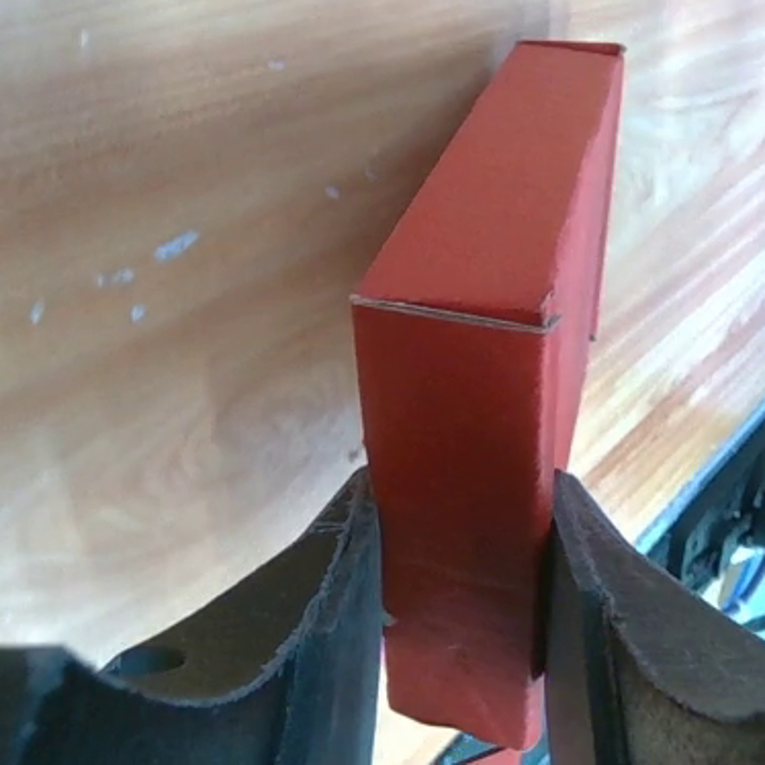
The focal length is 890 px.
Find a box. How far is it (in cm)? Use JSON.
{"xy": [477, 299], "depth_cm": 10.6}
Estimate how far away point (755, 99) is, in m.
0.348
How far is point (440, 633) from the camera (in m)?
0.137
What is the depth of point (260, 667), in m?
0.069
